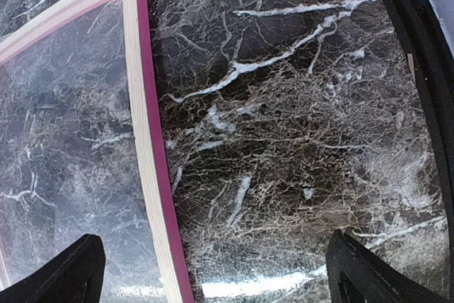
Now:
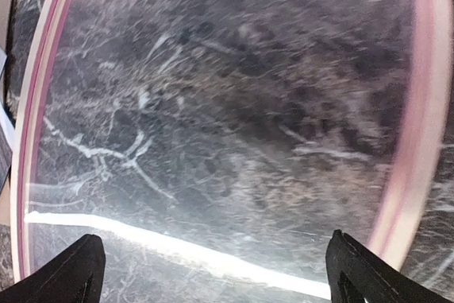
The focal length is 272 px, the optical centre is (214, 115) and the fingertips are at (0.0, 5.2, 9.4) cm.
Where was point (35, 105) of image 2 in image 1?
out of view
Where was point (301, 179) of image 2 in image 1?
[100, 165]
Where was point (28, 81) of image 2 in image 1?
out of view
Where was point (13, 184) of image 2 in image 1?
out of view
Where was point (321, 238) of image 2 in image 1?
[127, 201]
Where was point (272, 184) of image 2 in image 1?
[89, 174]
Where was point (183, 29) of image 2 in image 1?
[34, 104]
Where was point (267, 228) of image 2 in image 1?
[98, 205]
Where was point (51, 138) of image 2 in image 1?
[1, 199]
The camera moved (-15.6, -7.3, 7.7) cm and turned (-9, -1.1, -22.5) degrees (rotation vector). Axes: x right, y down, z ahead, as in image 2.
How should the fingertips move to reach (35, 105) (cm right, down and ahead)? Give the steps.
Same point in image 1: out of view, so can't triangulate
Estimated depth ~ 22.7 cm
Right of the camera ~ -17.5 cm
Down from the camera ~ -1.0 cm
From the fingertips = (right, down, depth) - fingertips = (-17.5, -1.0, 22.7) - (0.0, 5.2, 9.4) = (-17.5, -6.2, 13.3) cm
Would closing now pinch that exact spot? no
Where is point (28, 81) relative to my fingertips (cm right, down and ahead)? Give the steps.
Same point in image 1: out of view, so can't triangulate
Estimated depth ~ 21.6 cm
Right of the camera ~ -17.6 cm
Down from the camera ~ -3.2 cm
From the fingertips = (right, down, depth) - fingertips = (-17.6, -3.2, 21.6) - (0.0, 5.2, 9.4) = (-17.6, -8.4, 12.2) cm
Would closing now pinch that exact spot? no
